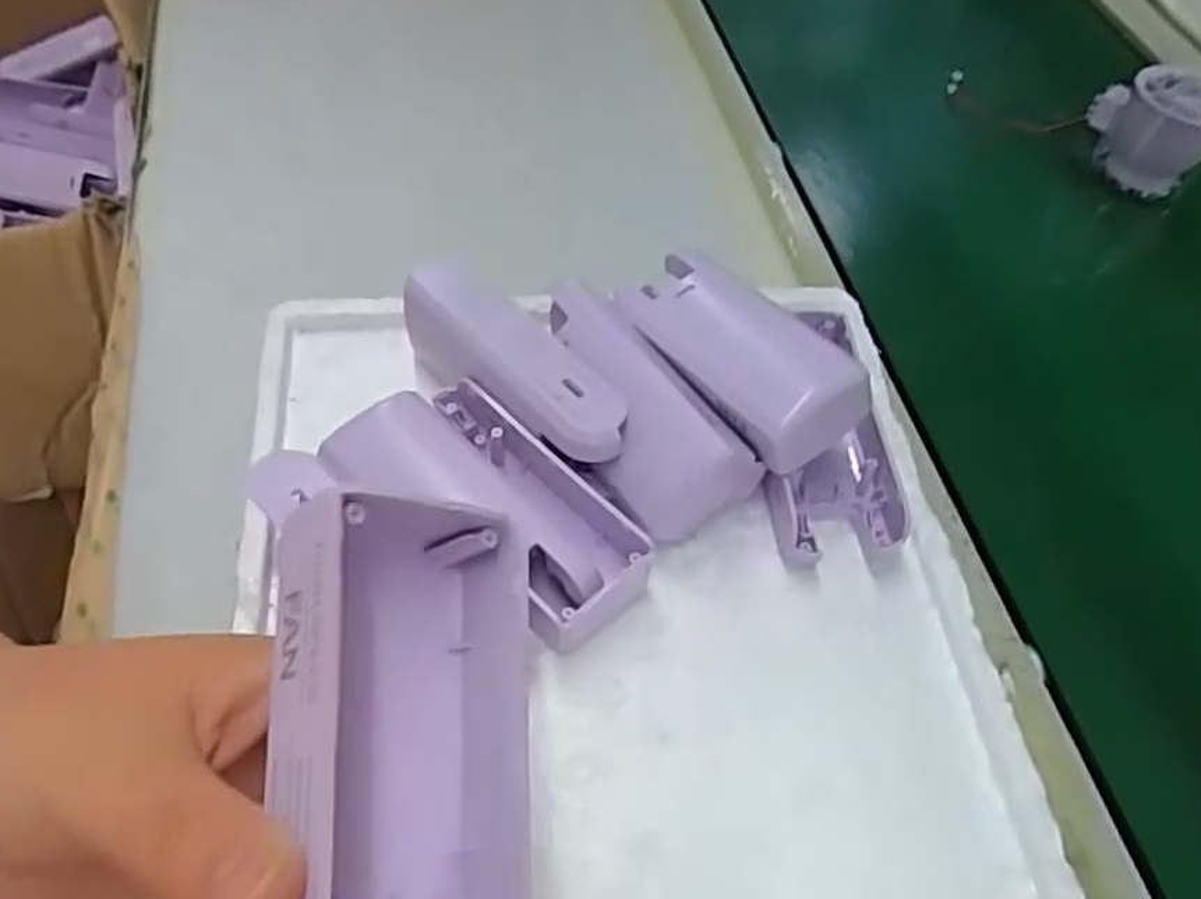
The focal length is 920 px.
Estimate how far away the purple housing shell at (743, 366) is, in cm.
33.9
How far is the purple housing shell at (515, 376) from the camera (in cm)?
33.4
